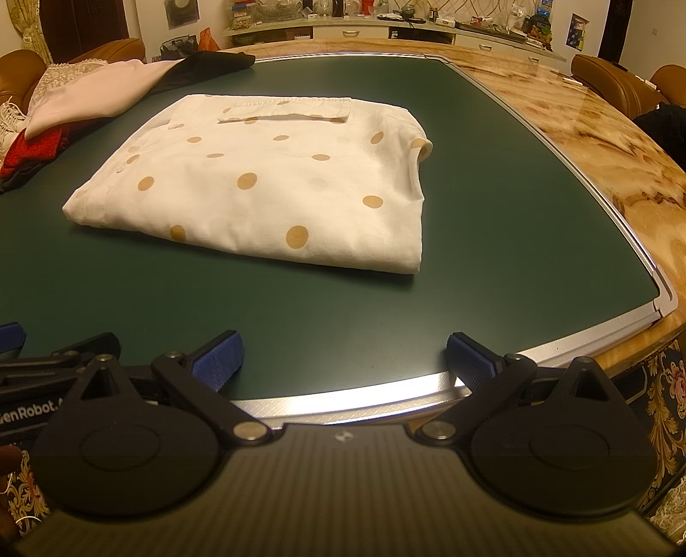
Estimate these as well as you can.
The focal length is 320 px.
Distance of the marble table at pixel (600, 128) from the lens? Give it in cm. Maybe 43.6 cm.
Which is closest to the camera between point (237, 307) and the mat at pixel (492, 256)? It's point (237, 307).
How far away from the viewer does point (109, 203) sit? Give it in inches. About 7.3 in.
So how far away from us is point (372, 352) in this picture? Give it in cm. Somewhere near 15.1 cm.
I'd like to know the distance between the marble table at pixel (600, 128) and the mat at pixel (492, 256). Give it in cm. I get 54.8 cm.
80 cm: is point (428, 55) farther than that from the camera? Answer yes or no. No
